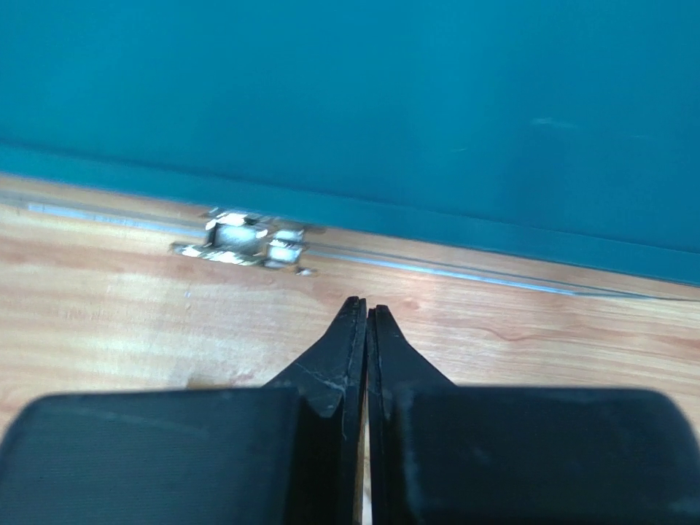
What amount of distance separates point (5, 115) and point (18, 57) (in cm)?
1.7

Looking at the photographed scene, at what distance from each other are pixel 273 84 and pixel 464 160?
0.174 ft

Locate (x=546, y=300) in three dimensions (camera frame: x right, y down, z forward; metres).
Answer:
(0.116, 0.023, 0.272)

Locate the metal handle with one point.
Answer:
[251, 240]

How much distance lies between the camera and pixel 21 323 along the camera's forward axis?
0.942ft

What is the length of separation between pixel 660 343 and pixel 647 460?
0.952 ft

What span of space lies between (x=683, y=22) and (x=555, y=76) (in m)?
0.037

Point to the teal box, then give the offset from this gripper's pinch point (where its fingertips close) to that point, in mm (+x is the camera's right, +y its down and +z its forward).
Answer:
[371,109], offset (-1, -56, -29)

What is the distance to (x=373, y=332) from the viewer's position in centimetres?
11.5

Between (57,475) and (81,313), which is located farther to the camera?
(81,313)

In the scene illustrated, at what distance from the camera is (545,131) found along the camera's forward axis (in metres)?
0.116

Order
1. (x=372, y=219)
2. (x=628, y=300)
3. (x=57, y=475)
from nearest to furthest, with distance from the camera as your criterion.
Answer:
(x=57, y=475) → (x=372, y=219) → (x=628, y=300)

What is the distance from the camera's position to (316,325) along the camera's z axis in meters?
0.278

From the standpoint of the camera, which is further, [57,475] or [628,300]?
[628,300]

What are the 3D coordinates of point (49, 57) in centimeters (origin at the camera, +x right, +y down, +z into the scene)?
(-8.0, -5.5, 12.7)

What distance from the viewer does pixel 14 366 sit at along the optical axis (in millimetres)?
286

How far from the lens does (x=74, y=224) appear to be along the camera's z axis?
289 mm

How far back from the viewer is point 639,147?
113mm

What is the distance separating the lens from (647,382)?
10.50 inches
